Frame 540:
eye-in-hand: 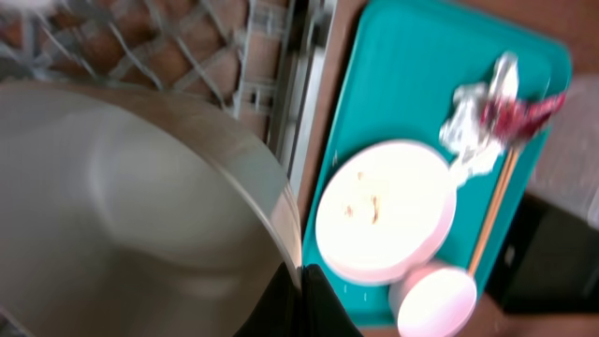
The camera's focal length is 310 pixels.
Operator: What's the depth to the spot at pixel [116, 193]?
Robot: 13.1cm.
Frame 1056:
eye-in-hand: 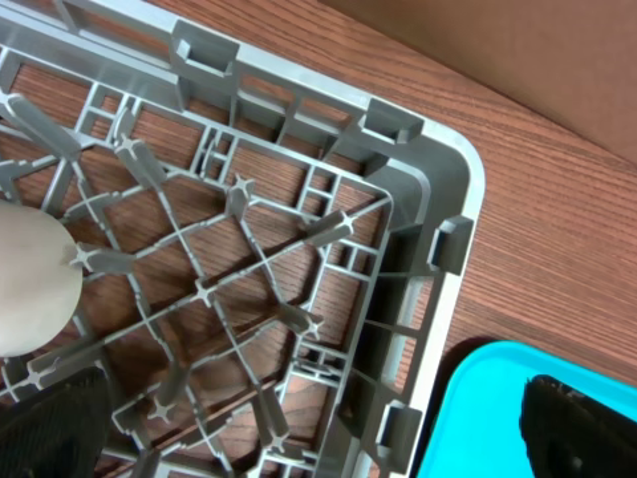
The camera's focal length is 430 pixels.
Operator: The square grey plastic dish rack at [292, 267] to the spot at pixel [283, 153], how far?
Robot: 7.5cm.
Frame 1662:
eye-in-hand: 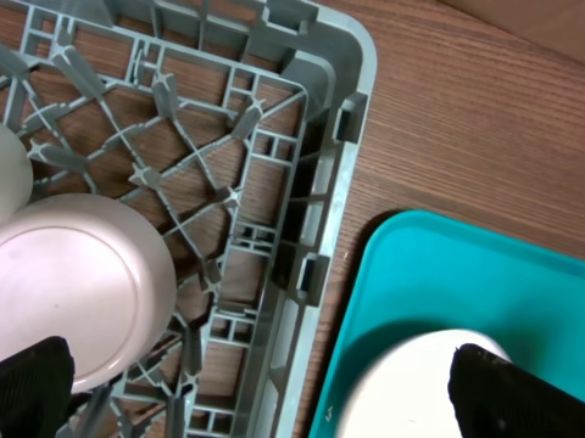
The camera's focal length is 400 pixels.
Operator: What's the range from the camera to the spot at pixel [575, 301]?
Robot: 39.2cm.
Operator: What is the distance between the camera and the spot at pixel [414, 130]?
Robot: 35.1cm.
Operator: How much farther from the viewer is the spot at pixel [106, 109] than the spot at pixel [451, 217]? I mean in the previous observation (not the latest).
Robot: 5.0cm.
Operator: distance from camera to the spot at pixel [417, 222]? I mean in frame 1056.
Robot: 25.5cm.
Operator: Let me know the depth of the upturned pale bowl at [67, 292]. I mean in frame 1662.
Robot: 19.6cm.
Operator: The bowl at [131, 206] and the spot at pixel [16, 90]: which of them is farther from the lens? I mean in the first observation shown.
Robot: The bowl at [131, 206].
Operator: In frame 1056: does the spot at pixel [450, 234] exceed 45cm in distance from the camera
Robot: No.
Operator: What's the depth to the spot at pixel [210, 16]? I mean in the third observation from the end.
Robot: 27.5cm.
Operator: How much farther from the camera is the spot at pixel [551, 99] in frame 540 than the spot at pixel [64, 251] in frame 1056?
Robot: 16.0cm.
